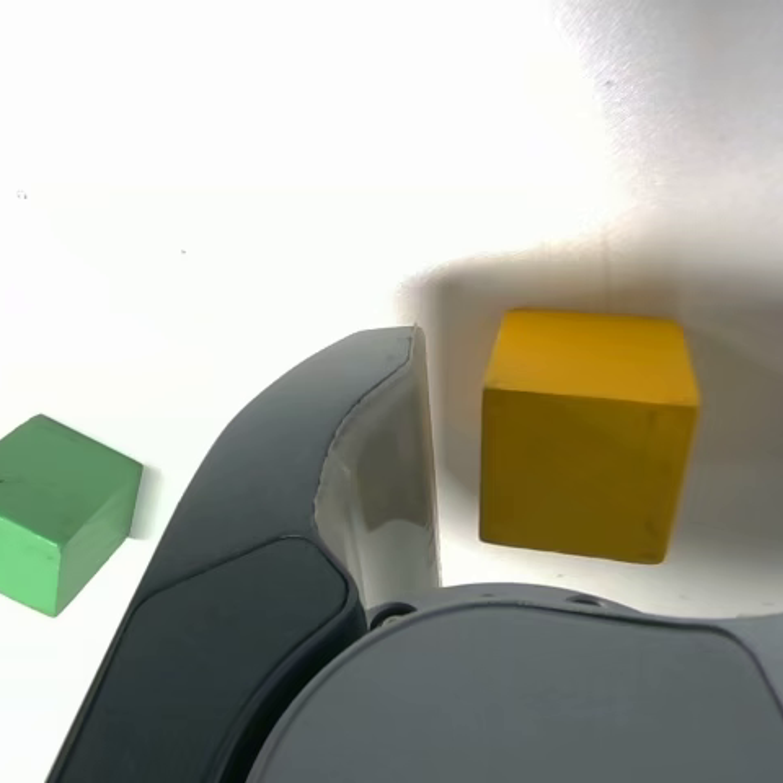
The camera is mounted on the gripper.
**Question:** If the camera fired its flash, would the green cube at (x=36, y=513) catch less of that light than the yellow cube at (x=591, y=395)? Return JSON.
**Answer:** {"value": "yes"}

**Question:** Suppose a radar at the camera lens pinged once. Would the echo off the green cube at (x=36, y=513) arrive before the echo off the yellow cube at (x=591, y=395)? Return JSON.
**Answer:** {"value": "no"}

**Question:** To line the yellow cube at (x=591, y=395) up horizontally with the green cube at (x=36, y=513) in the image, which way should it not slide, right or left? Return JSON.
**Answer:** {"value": "right"}

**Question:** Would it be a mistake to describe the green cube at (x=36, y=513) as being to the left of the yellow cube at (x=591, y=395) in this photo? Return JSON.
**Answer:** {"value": "no"}

